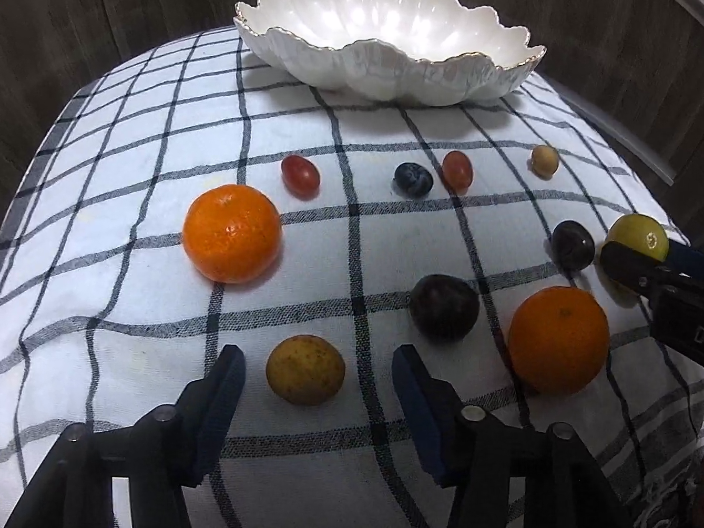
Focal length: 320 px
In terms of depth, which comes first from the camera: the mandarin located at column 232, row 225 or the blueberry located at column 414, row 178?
The mandarin is closer to the camera.
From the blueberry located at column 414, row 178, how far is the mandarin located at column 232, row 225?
My estimate is 9.9 centimeters.
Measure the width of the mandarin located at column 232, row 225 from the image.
Maybe 4.2 centimeters.
